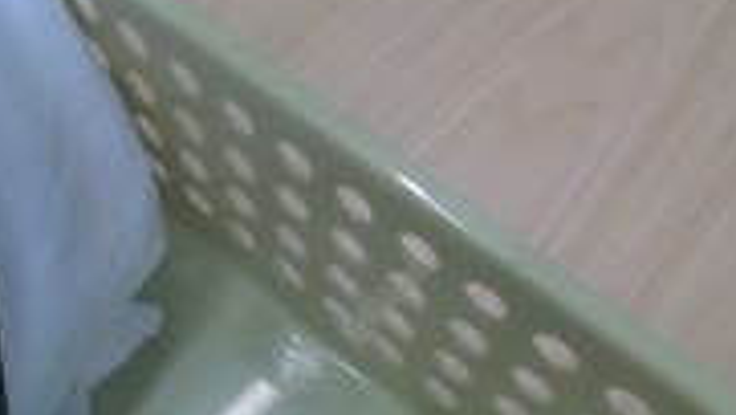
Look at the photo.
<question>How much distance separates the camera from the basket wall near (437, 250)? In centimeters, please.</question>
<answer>About 15.9 cm</answer>
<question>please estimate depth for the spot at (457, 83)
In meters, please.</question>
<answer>About 0.271 m</answer>
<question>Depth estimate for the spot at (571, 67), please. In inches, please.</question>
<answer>About 11.0 in</answer>
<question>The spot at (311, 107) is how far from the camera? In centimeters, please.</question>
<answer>About 16.1 cm</answer>
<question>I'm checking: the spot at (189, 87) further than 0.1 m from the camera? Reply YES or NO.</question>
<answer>YES</answer>
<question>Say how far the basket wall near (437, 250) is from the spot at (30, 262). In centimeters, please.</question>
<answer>About 7.8 cm</answer>
